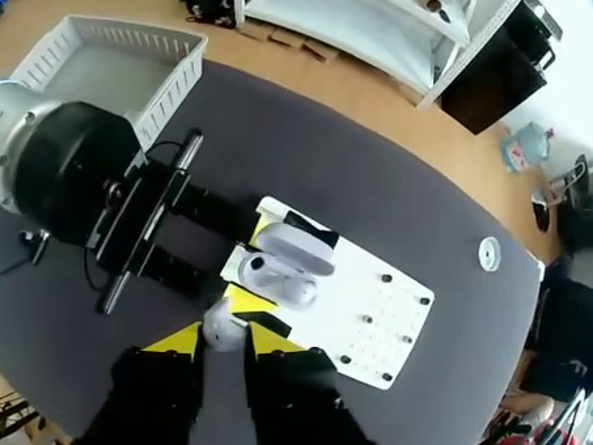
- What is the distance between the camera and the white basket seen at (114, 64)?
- approximately 14.0 in
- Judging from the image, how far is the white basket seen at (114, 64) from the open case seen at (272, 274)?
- approximately 18.9 in
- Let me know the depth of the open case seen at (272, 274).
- approximately 6.1 in
